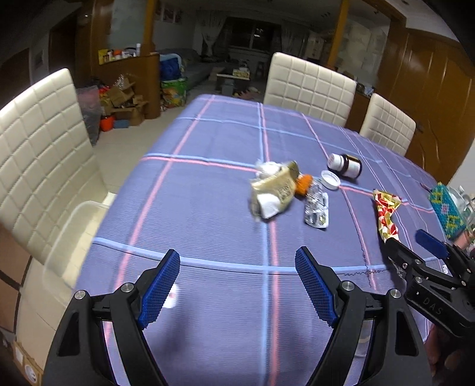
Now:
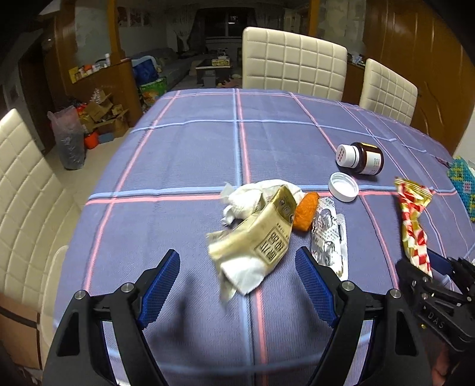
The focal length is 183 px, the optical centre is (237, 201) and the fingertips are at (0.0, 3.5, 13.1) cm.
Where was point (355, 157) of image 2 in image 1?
[341, 163]
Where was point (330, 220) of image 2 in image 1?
[318, 189]
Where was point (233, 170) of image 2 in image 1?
[259, 157]
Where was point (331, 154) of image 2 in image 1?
[325, 160]
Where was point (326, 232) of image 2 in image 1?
[314, 194]
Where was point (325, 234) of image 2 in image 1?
[314, 195]
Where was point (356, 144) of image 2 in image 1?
[343, 155]
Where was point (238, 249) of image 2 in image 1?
[268, 187]
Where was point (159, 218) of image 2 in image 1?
[210, 175]
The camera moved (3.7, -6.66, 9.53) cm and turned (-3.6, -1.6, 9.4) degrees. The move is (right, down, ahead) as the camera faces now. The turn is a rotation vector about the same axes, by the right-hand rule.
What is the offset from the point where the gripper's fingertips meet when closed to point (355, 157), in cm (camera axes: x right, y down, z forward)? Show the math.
In image 1: (341, 163)
Lens distortion: too large to triangulate
Depth ≈ 19.5 cm
Right of the camera ≈ 15.3 cm
Down from the camera ≈ -5.8 cm
Offset = (right, down, depth) − fingertips = (15.3, -5.8, 19.5) − (0.0, 3.5, 13.1) = (15.3, -9.3, 6.4) cm
If I closed now, would that point be between the fingertips? no
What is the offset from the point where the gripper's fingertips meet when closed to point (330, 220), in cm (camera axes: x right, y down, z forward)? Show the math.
In image 1: (318, 189)
Lens distortion: too large to triangulate
Depth ≈ 14.1 cm
Right of the camera ≈ 7.9 cm
Down from the camera ≈ 1.6 cm
Offset = (right, down, depth) − fingertips = (7.9, 1.6, 14.1) − (0.0, 3.5, 13.1) = (7.9, -1.9, 1.0) cm
If I closed now, would that point be between the fingertips? no
